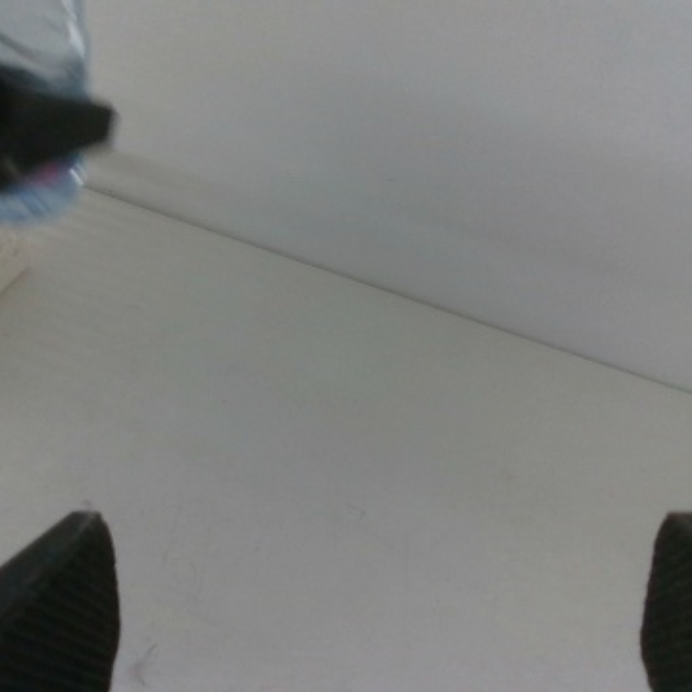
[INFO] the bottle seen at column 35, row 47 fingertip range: 33.2 cm
